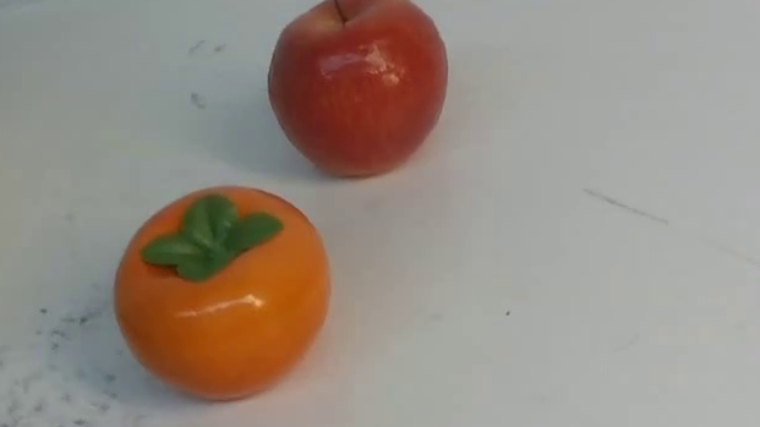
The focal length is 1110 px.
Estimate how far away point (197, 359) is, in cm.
39.9
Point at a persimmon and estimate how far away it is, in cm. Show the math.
Position in the image: (223, 272)
Endpoints: (146, 367), (300, 213)
Size in pixels = √((300 − 146)² + (367 − 213)²) = 218 px
Actual size ≈ 8.1 cm
Distance from the camera = focal length × actual size / size in pixels = 1110 × 8.1 / 218 = 41.2 cm
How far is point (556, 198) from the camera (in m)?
0.477
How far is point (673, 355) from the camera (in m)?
0.393
